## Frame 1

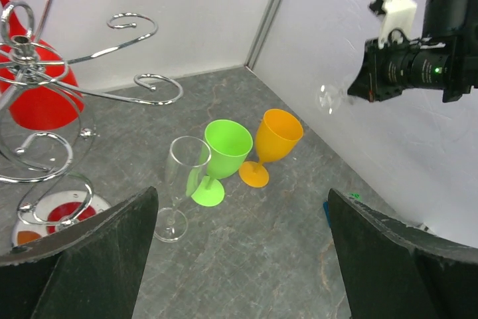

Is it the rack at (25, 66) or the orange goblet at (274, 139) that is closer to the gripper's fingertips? The rack.
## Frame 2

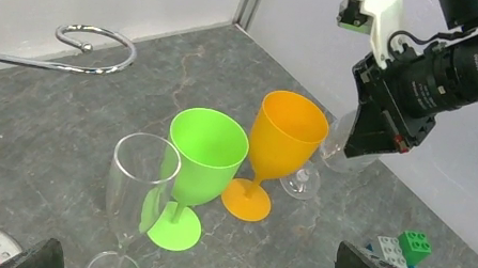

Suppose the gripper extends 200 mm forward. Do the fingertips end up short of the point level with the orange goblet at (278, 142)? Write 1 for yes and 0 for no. 1
